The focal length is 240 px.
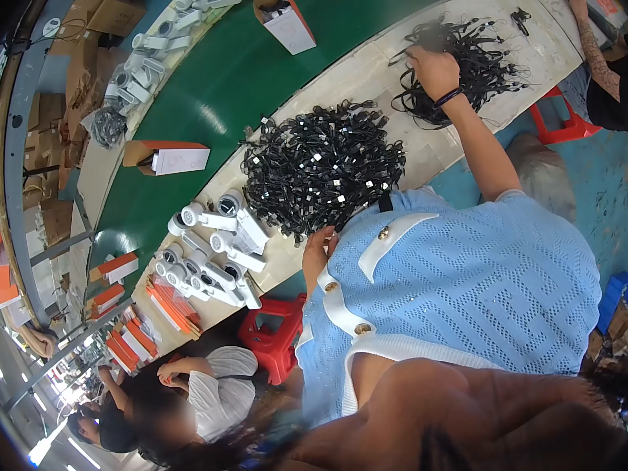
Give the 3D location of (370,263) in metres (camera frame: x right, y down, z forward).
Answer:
(0.060, 0.029, 0.251)

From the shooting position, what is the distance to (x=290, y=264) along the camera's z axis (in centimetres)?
63.5

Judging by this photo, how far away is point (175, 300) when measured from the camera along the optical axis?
737 millimetres

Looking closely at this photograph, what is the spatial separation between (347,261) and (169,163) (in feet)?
1.572

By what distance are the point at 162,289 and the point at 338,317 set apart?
0.760 m

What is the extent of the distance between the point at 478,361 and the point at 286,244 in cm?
53.5

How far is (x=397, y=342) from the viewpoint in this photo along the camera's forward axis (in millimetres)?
184

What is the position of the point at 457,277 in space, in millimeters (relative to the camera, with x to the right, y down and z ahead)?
(115, 35, 169)

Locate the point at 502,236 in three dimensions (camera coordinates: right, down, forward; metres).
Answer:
(0.155, 0.003, 0.156)

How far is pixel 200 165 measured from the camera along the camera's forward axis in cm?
59.2

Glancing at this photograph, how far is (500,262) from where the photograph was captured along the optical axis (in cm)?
14.3

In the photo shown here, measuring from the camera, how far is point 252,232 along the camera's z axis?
0.616 meters

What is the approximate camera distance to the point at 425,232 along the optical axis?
0.210 meters

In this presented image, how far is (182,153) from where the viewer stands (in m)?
0.511

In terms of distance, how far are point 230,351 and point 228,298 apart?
0.494 metres

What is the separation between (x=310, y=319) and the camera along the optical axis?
318mm

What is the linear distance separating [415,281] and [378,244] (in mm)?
57
